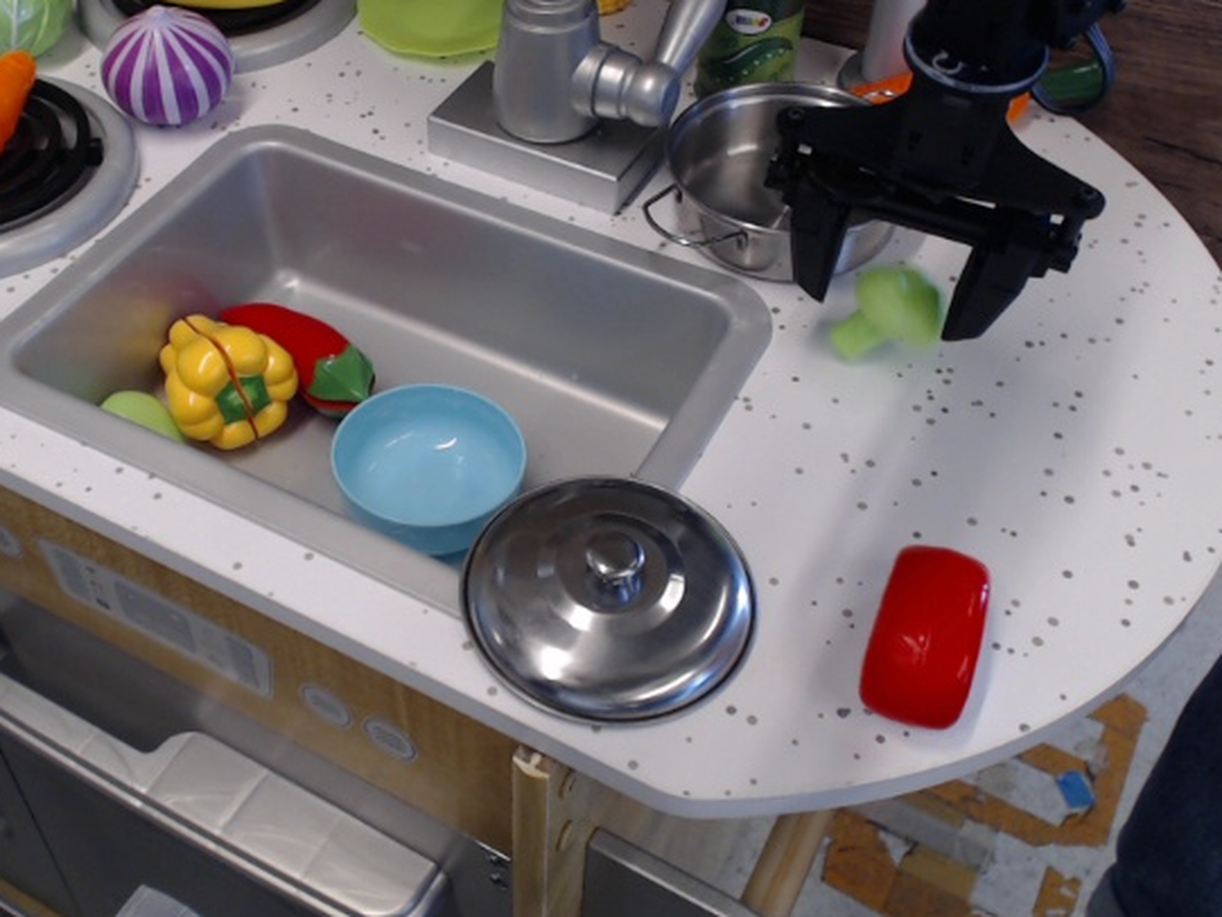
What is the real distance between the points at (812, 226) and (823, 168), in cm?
2.0
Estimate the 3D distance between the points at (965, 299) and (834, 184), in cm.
5.9
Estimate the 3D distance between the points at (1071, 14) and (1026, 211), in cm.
8.0
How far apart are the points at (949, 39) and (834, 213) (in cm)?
7.4
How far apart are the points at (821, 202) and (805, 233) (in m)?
0.016
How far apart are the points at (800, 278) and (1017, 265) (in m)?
0.074
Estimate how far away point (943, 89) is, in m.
0.388
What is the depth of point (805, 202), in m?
0.446
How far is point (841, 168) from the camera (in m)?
0.452
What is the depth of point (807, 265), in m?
0.469
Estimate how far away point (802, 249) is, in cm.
46.3
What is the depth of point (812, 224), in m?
0.452
